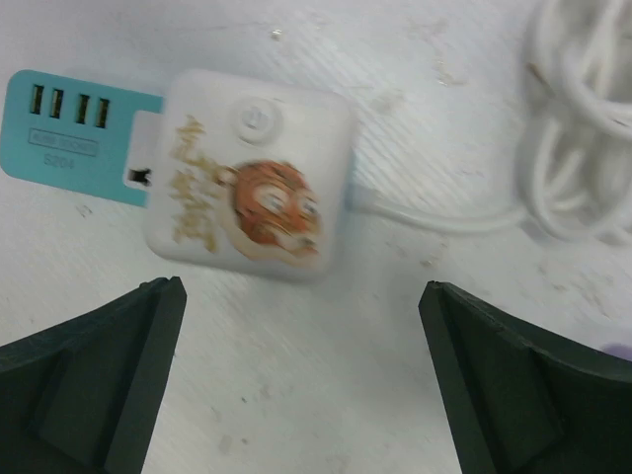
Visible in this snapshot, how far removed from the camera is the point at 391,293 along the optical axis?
0.211 meters

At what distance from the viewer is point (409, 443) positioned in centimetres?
21.7

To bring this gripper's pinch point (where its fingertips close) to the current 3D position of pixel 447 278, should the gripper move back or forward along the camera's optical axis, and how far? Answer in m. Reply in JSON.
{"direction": "forward", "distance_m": 0.059}

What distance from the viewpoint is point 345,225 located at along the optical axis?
20.9cm

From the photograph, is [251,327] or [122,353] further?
[251,327]

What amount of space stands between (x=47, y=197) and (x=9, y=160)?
0.035 meters

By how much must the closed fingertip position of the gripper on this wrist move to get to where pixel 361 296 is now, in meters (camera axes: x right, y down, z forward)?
(0.028, 0.011, 0.063)

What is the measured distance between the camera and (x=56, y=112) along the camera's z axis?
0.607 ft

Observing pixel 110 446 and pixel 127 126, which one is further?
pixel 127 126

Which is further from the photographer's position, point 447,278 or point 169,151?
point 447,278

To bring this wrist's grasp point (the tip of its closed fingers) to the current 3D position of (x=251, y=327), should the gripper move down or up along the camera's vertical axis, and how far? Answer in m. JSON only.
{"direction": "down", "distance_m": 0.028}

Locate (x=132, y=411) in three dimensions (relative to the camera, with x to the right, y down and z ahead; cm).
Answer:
(-4.7, 4.5, 11.0)

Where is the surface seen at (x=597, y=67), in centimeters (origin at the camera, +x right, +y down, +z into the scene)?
(11.5, -6.9, 17.4)

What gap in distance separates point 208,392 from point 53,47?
0.635 ft

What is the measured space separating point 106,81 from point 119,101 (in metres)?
0.041

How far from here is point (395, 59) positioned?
20.1cm

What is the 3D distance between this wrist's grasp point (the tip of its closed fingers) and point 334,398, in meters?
0.095

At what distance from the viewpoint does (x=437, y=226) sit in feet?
0.676

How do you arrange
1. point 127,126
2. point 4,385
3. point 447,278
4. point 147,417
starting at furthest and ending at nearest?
point 447,278 → point 127,126 → point 147,417 → point 4,385

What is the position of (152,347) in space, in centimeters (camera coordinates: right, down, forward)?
(-4.7, 3.2, 12.3)

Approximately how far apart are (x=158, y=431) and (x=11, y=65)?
206mm

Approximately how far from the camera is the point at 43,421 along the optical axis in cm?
7.2

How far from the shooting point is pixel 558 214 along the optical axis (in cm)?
20.1

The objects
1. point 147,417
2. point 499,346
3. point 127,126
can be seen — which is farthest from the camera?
point 127,126

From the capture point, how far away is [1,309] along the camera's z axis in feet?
0.750

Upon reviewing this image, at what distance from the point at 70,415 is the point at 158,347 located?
0.157 feet

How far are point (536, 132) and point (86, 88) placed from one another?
0.203 metres
